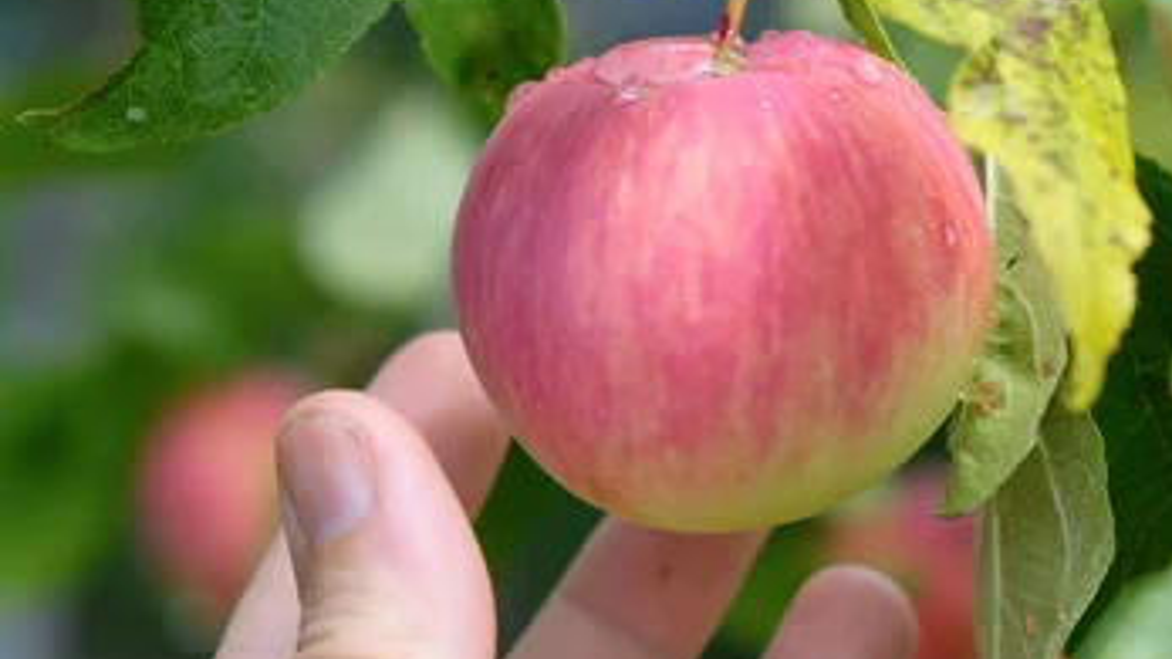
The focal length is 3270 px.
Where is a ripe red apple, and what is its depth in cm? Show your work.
Location: (724, 278)
Opposite edges: (461, 305), (987, 251)
Size in the image = sqrt((987 - 461)^2 + (305 - 251)^2) = 529 px
Actual size ≈ 6.8 cm
Depth = focal length * actual size / size in the image = 3270 * 6.8 / 529 = 42.0 cm
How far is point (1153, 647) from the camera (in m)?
0.324
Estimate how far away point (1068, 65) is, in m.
0.395
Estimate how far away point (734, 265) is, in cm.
41.5
